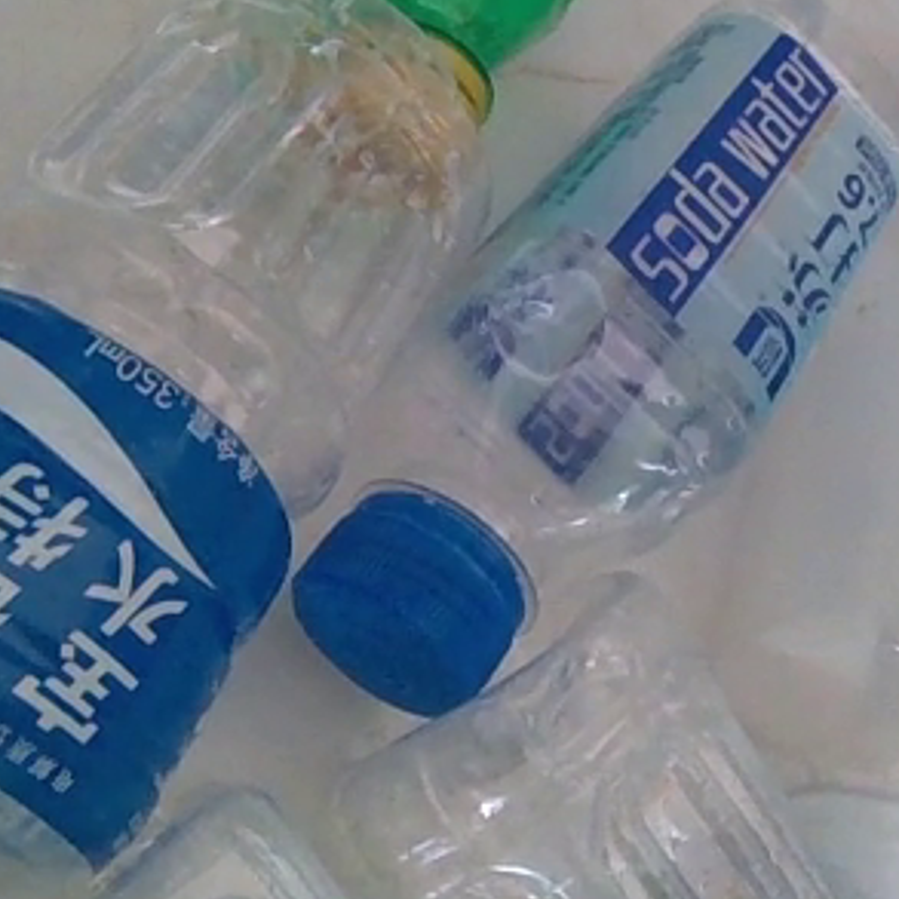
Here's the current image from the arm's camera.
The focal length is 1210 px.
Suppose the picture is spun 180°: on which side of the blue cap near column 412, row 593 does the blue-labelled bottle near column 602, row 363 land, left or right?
left
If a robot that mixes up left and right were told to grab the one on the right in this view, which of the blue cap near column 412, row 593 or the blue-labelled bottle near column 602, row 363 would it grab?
the blue cap
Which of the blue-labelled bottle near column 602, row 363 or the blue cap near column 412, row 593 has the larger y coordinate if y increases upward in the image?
the blue-labelled bottle
